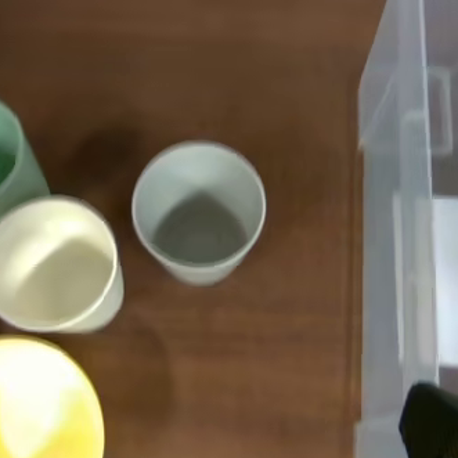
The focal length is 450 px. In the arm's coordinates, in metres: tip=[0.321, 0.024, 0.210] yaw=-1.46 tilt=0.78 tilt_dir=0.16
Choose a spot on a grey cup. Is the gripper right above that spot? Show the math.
Grey cup: at (198, 212)
Spot straight below the gripper: (207, 404)
Offset right in the picture ~ -0.007 m
Offset up in the picture ~ 0.137 m
Picture right, in the arm's axes = (cos(yaw), sin(yaw)) = (cos(-1.46), sin(-1.46)) = (0.111, -0.994)
Picture up, in the arm's axes = (-sin(yaw), cos(yaw)) = (0.994, 0.111)
Move = offset right * picture right + offset up * picture up = -0.007 * (0.111, -0.994) + 0.137 * (0.994, 0.111) = (0.135, 0.022) m
Goal = tip + move = (0.321, 0.024) + (0.135, 0.022) = (0.456, 0.046) m
Distance to move = sqrt(0.135**2 + 0.022**2) = 0.137 m
Lined up (within 0.02 m)? 0.137 >= 0.02, so no
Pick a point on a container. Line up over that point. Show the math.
Container: at (414, 208)
Spot straight below the gripper: (207, 404)
Offset right in the picture ~ 0.096 m
Offset up in the picture ~ 0.086 m
Picture right, in the arm's axes = (cos(yaw), sin(yaw)) = (cos(-1.46), sin(-1.46)) = (0.111, -0.994)
Picture up, in the arm's axes = (-sin(yaw), cos(yaw)) = (0.994, 0.111)
Move = offset right * picture right + offset up * picture up = 0.096 * (0.111, -0.994) + 0.086 * (0.994, 0.111) = (0.096, -0.086) m
Goal = tip + move = (0.321, 0.024) + (0.096, -0.086) = (0.417, -0.062) m
Distance to move = sqrt(0.096**2 + (-0.086)**2) = 0.129 m
Lined up already (within 0.02 m)? 0.129 >= 0.02, so no
